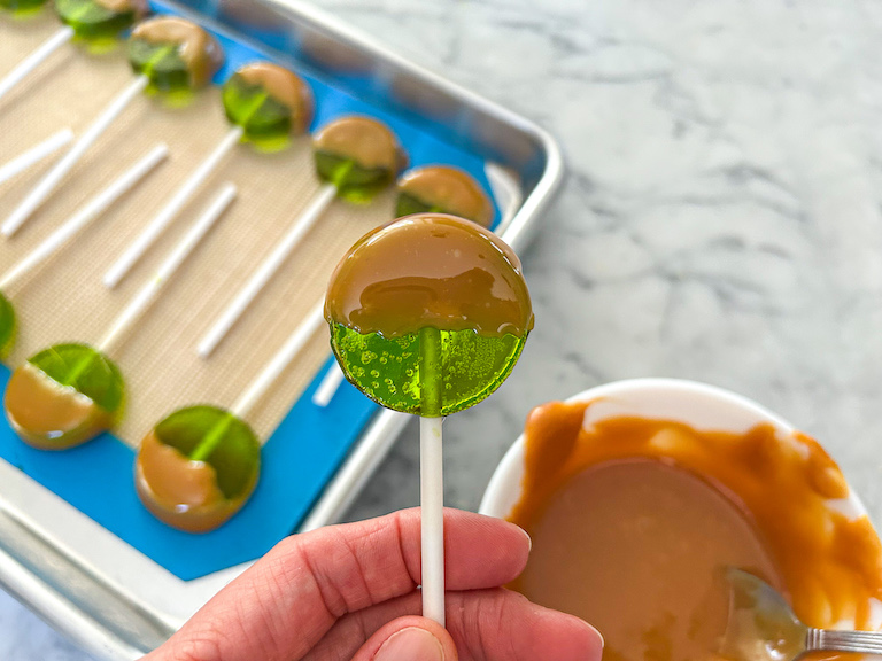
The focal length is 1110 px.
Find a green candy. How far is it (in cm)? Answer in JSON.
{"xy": [423, 358], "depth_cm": 24.1}
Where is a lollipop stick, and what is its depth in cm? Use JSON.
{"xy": [431, 474], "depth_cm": 24.9}
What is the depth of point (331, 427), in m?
0.347
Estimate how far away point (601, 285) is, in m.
0.367
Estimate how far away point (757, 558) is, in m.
0.304
